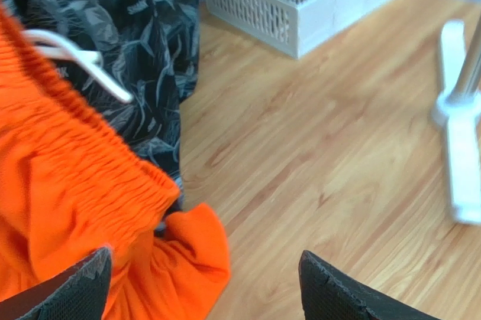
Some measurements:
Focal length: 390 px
1. right of the claw: the black patterned garment at column 139, row 29? Yes or no?
no
2. Please report the distance between the lens and the black patterned garment at column 139, row 29. Roughly is fine.
roughly 18 inches
